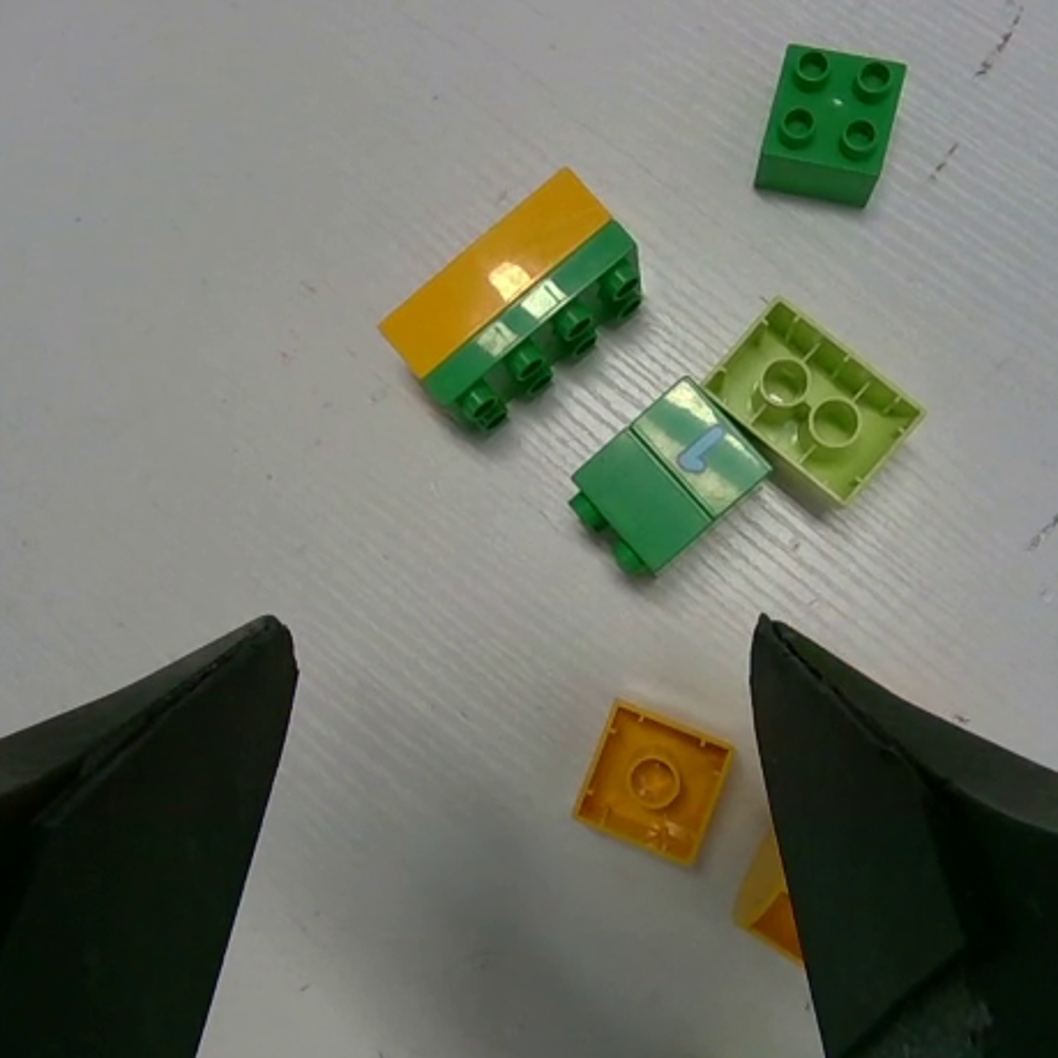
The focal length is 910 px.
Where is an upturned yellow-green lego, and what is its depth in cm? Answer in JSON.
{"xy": [817, 404], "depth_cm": 22.7}
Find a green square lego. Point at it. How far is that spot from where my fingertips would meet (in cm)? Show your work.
Where the fingertips would meet: at (520, 642), depth ~ 14.9 cm
Green square lego: at (833, 123), depth ~ 23.6 cm
Forward = object depth - fingertip depth = 23.6 - 14.9 = 8.7 cm
Right of the fingertips ~ 7.9 cm
Down from the fingertips ~ -12.7 cm
Distance = sqrt(forward**2 + right**2 + down**2) = sqrt(8.7**2 + 7.9**2 + (-12.7)**2) = 17.3 cm
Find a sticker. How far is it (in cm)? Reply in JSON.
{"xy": [704, 448], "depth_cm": 21.9}
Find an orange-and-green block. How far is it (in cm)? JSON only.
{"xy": [512, 298], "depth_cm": 22.8}
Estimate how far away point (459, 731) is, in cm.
25.2
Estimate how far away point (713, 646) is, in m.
0.245
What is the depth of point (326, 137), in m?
0.272
